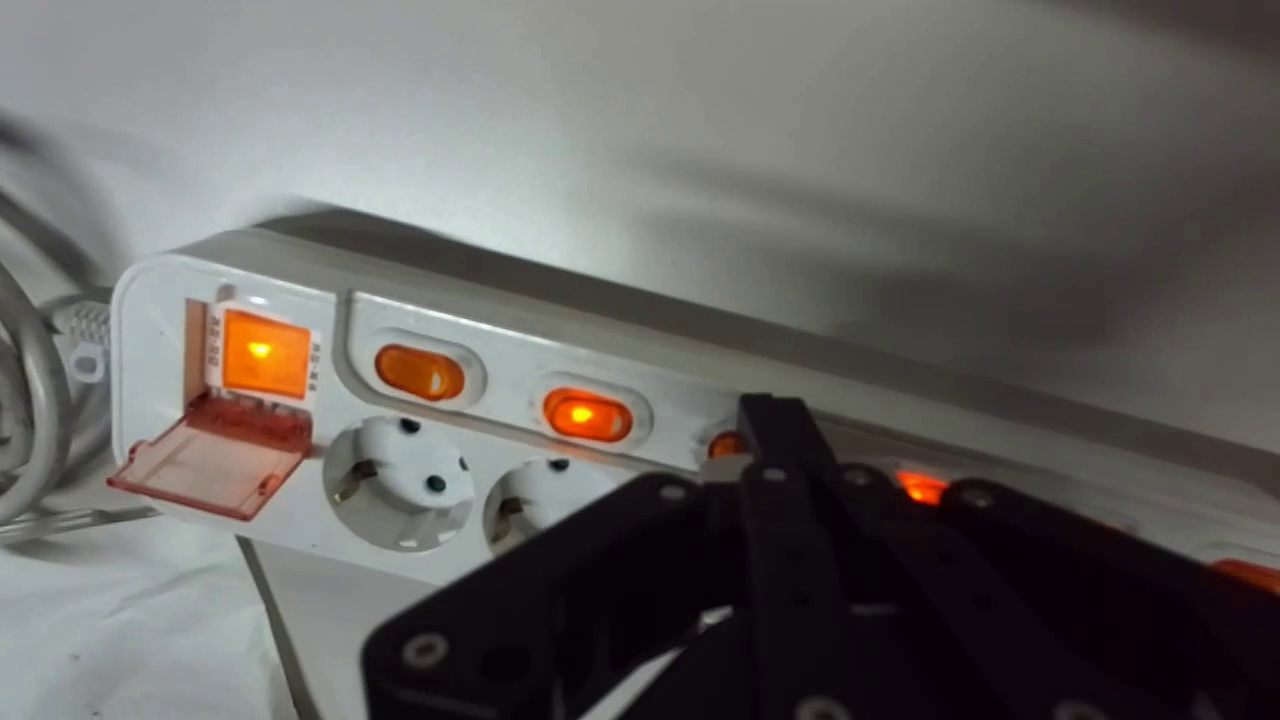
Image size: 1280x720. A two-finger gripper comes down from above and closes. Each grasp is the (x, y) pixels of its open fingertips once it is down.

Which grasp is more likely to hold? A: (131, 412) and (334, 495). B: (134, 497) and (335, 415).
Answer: A

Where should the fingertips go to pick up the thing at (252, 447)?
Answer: [[123, 425], [341, 490]]

